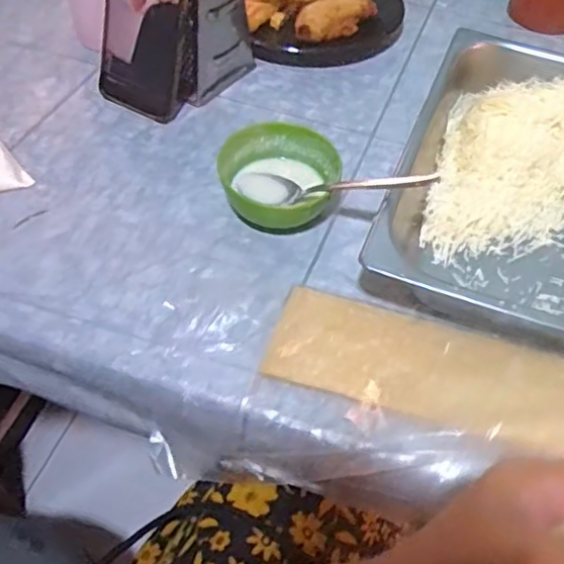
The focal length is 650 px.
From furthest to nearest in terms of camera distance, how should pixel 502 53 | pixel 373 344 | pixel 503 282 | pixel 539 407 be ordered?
pixel 502 53
pixel 503 282
pixel 373 344
pixel 539 407

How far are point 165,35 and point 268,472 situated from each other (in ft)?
1.172

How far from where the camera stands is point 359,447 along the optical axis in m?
0.397

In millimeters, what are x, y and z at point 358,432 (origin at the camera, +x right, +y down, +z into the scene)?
(47, 90, 402)

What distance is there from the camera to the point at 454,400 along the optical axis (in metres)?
0.408

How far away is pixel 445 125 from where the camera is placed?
0.552m

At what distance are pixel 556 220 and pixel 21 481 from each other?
1.027 meters

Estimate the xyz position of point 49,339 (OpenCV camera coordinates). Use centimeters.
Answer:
(-15.1, 3.6, 44.9)

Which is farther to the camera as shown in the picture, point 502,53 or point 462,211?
point 502,53

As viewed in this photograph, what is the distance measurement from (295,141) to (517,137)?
18.4 cm

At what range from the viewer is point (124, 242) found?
19.58 inches

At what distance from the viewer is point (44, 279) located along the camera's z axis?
1.566ft

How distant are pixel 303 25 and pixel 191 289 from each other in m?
0.322

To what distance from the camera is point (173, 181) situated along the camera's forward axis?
0.538 meters

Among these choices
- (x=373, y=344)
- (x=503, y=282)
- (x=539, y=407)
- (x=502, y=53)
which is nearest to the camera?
(x=539, y=407)

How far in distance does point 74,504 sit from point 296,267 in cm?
92.4

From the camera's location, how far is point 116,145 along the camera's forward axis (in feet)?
1.858

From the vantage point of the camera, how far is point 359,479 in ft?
1.291

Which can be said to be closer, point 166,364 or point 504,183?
point 166,364

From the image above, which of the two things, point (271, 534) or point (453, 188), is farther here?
point (453, 188)

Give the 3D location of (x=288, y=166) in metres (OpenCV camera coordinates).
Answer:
(0.006, -0.094, 0.523)

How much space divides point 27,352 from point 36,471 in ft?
2.795

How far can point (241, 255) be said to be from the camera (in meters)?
0.494
